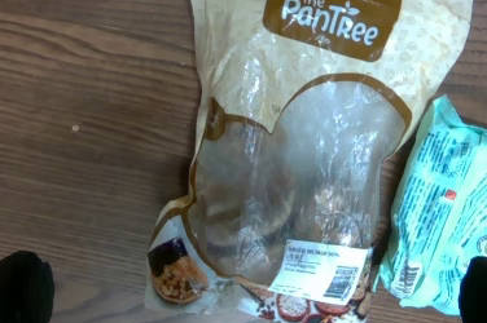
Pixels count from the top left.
Q1. aim check on the white printed label @ (327, 270), tolerance 4 cm
Write 1 for yes and 0 for no.
A1. 0

Q2. What's the along-axis gap between the gripper tips and the white printed label @ (327, 270)? Tell me briefly.
A2. 10.2 cm from the fingertips.

